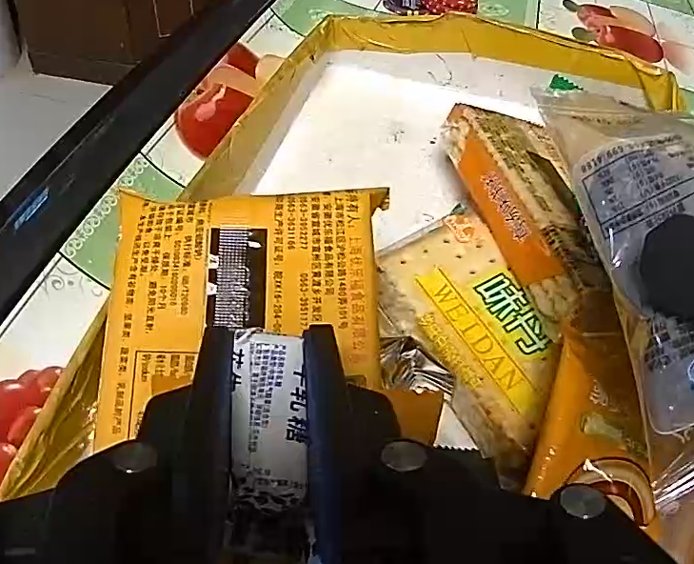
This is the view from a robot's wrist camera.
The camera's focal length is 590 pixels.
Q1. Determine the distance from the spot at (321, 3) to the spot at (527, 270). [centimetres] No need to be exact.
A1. About 24 cm, straight-line.

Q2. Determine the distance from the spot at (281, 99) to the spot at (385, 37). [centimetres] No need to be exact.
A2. About 7 cm, straight-line.

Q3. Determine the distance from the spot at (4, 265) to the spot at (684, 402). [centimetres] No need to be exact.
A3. About 22 cm, straight-line.

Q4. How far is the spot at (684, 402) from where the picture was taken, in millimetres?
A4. Roughly 106 mm.

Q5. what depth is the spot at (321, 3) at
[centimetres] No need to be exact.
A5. The depth is 33 cm.

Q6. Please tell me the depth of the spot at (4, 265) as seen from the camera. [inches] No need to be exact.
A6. The camera is 8 in from the spot at (4, 265).

